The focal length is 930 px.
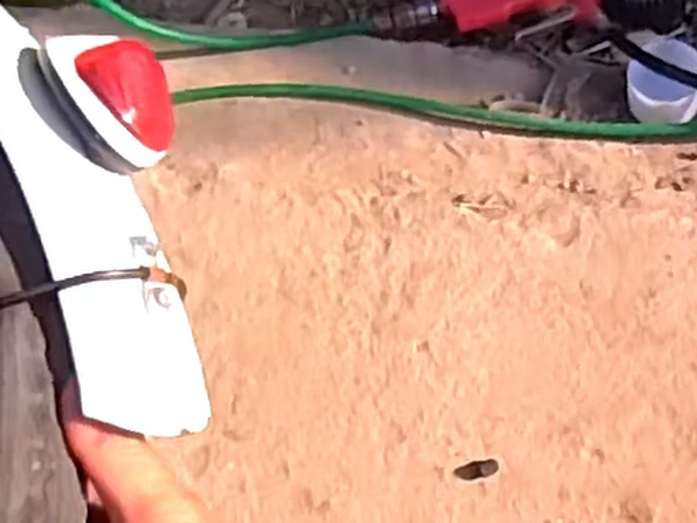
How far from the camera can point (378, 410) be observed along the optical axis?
0.625 metres

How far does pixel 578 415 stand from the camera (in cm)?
61.3

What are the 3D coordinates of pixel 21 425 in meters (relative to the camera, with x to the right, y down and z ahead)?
(-0.108, 0.055, 0.337)

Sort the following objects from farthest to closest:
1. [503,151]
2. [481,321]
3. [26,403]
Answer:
1. [503,151]
2. [481,321]
3. [26,403]

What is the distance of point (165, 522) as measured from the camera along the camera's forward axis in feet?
1.128

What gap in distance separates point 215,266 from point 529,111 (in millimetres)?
267

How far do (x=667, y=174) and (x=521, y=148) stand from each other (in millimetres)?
116

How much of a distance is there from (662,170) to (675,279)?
3.96 inches

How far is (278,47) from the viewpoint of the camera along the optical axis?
76.1cm

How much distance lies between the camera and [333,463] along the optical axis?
24.17 inches

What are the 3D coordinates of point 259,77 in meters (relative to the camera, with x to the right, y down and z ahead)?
(-0.066, -0.143, 0.738)

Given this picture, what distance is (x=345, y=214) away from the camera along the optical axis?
0.685m

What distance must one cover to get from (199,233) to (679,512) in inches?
14.99

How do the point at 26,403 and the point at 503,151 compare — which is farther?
the point at 503,151

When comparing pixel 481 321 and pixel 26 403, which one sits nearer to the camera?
pixel 26 403

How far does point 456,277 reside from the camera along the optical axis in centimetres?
65.8

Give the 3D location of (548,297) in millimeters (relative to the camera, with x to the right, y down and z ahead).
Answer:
(142, 26, 646)

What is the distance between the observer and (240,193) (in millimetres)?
700

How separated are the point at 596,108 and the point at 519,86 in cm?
6.4

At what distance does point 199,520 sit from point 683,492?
0.364 m

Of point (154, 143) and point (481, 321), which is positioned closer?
point (154, 143)

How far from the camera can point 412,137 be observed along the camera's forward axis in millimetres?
720

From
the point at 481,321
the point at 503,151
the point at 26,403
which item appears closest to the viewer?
the point at 26,403
